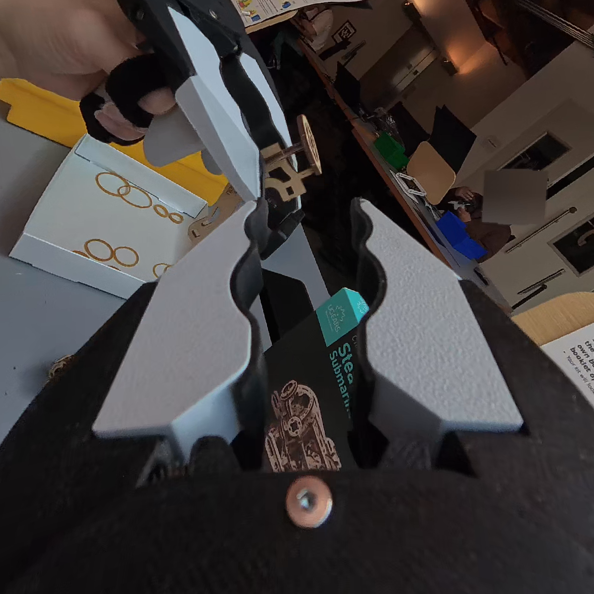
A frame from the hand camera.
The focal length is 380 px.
depth check: pixel [547, 103] vs pixel [91, 410], which is farther
Answer:
Pixel [547, 103]
Is pixel [161, 405] less than 0.03 m away from where the picture was taken?
Answer:
No
Work out which of pixel [145, 329] and pixel [329, 316] is closer to the camera.
Answer:
Pixel [145, 329]
Tell me the distance between the camera and pixel [33, 204]. (in m) Roughly is fine.
Answer:
Approx. 0.38 m
What's the camera's distance to pixel [20, 68] (m)? Roughly is fine.
Answer:
Approx. 0.21 m
Give me the direct distance from pixel [145, 329] to pixel [91, 410]. (in m) Roughly is fine.
Answer:
Approx. 0.02 m
